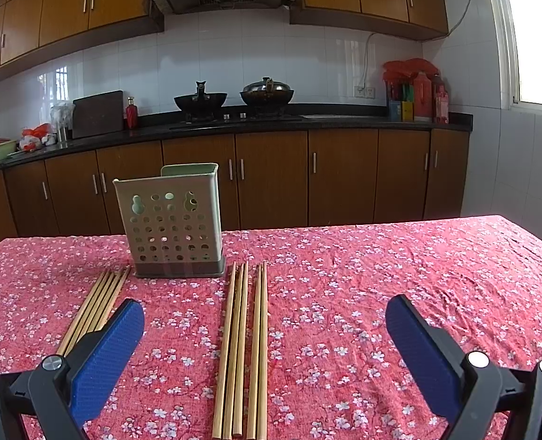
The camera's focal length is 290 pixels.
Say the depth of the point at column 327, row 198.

161 centimeters

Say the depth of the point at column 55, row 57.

149 centimeters

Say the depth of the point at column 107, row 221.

147 centimeters

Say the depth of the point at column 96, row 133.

172 centimeters

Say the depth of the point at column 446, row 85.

172 centimeters

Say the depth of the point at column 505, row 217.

137 centimeters

